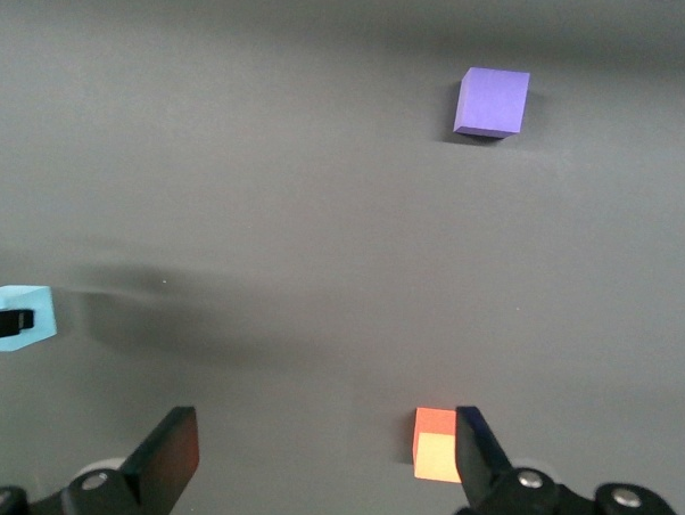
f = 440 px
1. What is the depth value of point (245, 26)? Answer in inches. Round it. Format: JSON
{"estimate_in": 21}
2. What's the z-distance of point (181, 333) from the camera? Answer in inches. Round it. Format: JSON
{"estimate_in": 24}
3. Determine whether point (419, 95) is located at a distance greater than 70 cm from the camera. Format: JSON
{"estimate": false}
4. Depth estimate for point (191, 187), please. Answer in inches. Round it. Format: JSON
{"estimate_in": 23}
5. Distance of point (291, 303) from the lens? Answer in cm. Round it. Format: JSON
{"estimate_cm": 58}
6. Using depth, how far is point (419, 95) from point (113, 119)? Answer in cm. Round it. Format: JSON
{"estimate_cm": 39}
